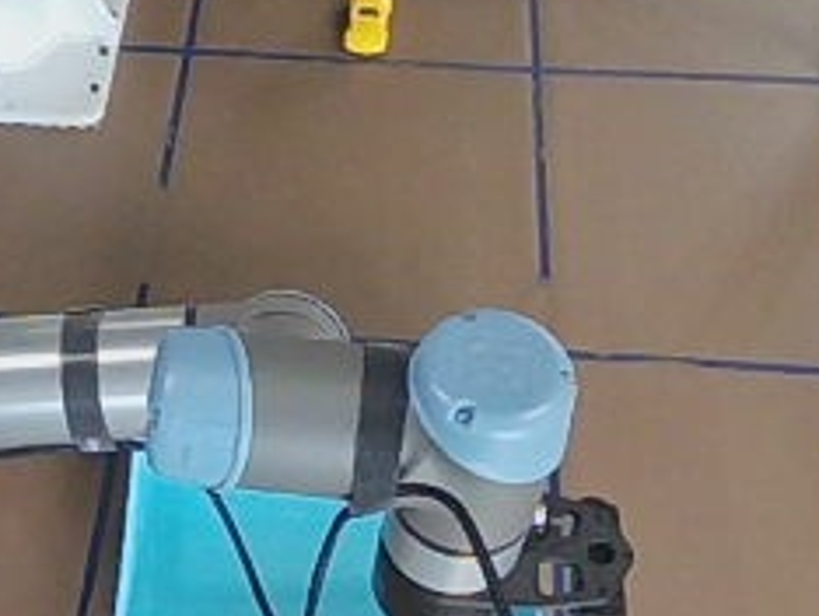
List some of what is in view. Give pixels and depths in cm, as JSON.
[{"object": "yellow beetle toy car", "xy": [369, 22], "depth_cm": 147.0}, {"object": "turquoise plastic bin", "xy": [229, 603], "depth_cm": 107.3}]
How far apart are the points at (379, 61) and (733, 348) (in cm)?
51.8
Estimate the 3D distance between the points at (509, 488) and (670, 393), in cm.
67.5
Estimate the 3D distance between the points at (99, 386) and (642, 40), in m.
1.011
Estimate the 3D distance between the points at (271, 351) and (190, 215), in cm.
76.9
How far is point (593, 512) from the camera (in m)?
0.712
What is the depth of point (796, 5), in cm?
153.1
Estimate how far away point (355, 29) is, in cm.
147.4
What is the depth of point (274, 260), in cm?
130.3
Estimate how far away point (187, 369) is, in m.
0.586
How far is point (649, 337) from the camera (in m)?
1.251
